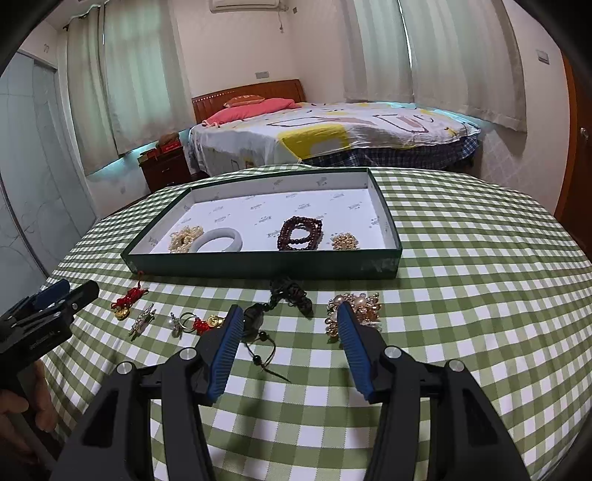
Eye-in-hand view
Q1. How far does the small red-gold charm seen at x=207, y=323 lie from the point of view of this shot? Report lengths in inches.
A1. 7.0 inches

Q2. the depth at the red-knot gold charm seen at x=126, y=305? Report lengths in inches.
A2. 8.2 inches

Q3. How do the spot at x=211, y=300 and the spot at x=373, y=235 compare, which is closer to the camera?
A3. the spot at x=211, y=300

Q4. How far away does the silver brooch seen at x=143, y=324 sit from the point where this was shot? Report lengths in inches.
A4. 7.4 inches

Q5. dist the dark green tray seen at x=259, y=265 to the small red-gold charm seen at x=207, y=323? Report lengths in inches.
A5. 2.7 inches

